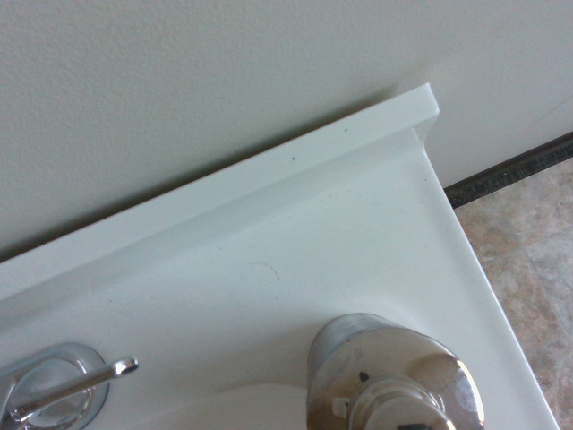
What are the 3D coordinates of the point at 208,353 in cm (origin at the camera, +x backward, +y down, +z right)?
(-33.9, 8.9, -4.9)

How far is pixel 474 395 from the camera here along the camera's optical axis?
9.66 inches

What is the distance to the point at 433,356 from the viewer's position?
0.244 meters

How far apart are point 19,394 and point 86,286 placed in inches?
2.71

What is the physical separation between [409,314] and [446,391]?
11.1cm

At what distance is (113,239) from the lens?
296mm

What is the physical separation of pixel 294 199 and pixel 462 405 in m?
0.154

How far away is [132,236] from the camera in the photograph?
298 mm

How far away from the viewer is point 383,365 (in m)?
0.240

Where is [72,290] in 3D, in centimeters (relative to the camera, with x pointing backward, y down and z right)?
(-31.9, 4.7, -12.5)

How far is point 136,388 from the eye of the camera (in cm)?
33.5

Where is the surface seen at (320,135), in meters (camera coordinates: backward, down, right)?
(-0.303, -0.041, 0.019)

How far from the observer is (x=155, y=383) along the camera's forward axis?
33.6cm

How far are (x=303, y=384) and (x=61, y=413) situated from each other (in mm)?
144

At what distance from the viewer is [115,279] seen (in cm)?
33.1

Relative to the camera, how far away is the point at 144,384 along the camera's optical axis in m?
0.336
